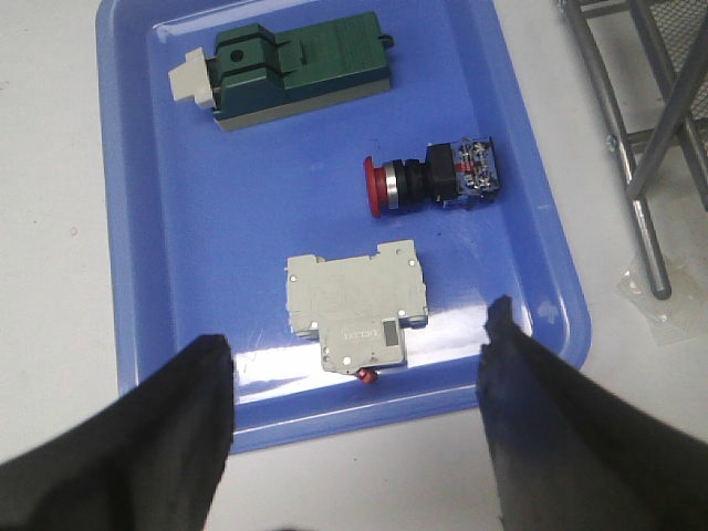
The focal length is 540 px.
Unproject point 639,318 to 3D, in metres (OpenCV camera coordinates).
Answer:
(0.160, 0.042, 0.310)

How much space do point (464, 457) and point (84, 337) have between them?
24.2cm

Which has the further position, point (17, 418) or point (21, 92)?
point (21, 92)

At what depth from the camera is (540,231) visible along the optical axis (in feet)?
0.98

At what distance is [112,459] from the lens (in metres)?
0.07

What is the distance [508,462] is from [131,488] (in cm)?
6.7

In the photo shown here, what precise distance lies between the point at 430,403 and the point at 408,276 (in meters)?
0.07

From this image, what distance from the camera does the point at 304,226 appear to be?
1.127 feet

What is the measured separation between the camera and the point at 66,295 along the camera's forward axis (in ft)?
1.17

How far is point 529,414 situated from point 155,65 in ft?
1.22

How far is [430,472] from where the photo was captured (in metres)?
0.30

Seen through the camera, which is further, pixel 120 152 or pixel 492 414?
pixel 120 152

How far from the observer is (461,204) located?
33.3cm

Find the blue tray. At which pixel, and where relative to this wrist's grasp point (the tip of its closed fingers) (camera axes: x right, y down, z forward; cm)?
(530, 245), offset (9.8, -3.2, 19.0)

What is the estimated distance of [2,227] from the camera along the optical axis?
14.74 inches

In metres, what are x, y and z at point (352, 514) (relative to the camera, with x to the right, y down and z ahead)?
(-0.002, 0.149, 0.303)

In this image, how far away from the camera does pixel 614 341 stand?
0.31m

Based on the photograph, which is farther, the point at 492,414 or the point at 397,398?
the point at 397,398
